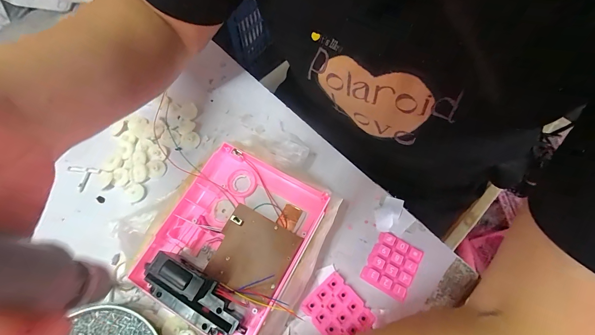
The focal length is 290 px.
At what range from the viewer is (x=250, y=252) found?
279mm

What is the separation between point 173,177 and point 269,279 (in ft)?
0.584

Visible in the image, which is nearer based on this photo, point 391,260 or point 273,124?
point 391,260

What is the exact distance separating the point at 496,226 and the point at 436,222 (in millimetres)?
351

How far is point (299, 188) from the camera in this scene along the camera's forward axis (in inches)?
12.12

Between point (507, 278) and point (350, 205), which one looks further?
point (350, 205)

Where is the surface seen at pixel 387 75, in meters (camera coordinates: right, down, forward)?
(0.073, -0.074, 0.232)

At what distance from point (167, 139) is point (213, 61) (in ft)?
0.438

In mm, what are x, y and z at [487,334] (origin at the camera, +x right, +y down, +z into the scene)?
(105, 92, 159)

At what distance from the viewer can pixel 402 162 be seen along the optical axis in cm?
41.0

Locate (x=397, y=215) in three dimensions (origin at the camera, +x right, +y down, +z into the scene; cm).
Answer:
(11.3, 5.4, 32.7)

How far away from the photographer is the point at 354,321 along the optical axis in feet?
0.930

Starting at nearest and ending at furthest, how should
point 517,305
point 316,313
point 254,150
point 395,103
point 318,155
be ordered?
point 517,305
point 395,103
point 316,313
point 254,150
point 318,155

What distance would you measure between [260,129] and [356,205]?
157 mm

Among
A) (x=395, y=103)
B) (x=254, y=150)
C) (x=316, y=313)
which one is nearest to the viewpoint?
(x=395, y=103)

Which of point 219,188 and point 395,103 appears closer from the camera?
point 395,103

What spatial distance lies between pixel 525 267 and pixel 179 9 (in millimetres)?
330

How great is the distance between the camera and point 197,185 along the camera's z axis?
12.13 inches

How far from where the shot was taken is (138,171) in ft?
1.150

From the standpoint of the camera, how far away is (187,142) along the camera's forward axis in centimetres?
36.8

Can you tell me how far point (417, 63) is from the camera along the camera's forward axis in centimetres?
39.1

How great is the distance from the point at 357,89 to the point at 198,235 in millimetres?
210

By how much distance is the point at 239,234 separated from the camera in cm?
28.4
